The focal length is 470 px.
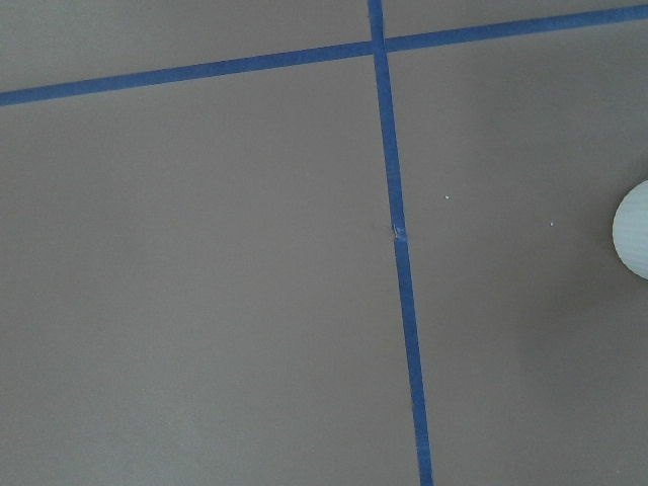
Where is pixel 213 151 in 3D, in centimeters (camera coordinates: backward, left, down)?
(-34.7, 8.2, -7.0)

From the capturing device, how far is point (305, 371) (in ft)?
1.175

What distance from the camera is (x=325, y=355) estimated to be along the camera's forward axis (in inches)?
14.04

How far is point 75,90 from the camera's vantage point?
347 mm

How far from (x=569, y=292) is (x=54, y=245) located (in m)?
0.387

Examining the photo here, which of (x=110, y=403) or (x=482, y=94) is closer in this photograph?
(x=482, y=94)

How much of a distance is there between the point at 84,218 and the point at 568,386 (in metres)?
0.385

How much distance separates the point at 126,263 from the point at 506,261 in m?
0.284

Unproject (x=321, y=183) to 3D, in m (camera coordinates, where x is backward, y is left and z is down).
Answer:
(-0.347, 0.002, -0.046)

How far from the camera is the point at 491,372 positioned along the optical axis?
0.354 m

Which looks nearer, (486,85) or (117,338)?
(486,85)

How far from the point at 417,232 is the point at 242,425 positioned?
19.9 centimetres

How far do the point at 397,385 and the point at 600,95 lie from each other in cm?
25.7

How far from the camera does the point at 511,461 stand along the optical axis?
14.11 inches

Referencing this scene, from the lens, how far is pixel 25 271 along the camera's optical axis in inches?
14.16

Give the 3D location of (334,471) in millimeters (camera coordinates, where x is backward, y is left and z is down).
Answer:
(-364, -8, 174)

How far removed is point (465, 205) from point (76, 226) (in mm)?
291

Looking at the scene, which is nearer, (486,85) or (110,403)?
(486,85)

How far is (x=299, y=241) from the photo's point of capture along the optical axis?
1.150 feet

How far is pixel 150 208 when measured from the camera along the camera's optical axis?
1.156 ft

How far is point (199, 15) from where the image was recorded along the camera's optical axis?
1.114 feet
